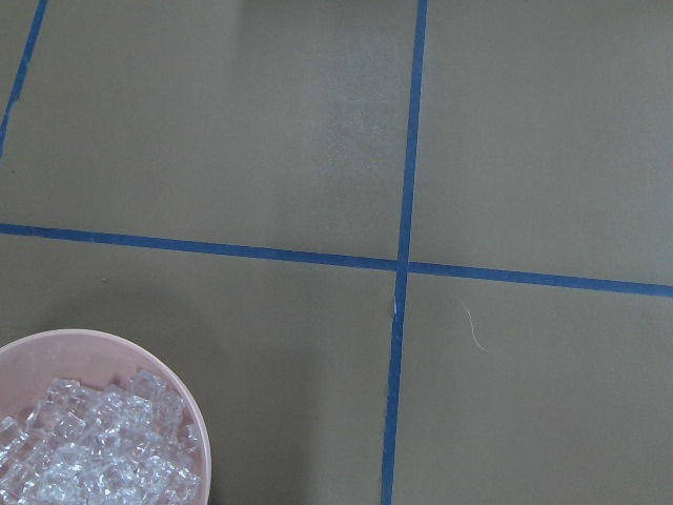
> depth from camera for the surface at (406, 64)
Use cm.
Looks like 49.7 cm.
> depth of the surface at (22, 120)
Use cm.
About 48.6 cm from the camera.
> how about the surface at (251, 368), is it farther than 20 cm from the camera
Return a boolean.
True
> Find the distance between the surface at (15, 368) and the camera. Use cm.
Estimated at 36.0 cm.
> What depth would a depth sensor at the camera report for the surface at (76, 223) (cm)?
Somewhere near 46.0 cm.
